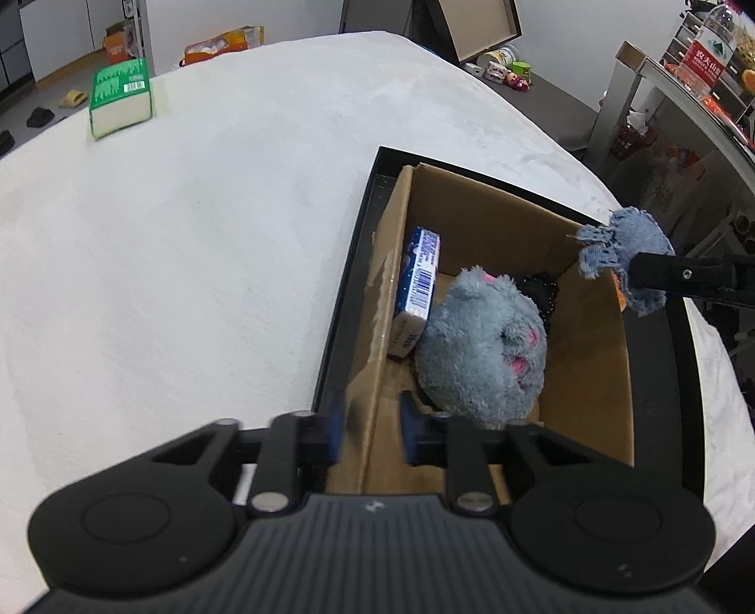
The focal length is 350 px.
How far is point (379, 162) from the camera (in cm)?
30.5
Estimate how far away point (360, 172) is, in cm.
33.4
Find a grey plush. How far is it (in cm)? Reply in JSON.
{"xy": [483, 327], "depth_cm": 18.4}
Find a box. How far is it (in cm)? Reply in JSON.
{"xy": [486, 226], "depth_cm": 22.6}
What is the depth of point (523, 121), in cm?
45.5
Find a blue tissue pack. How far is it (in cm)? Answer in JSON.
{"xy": [423, 250], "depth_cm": 21.3}
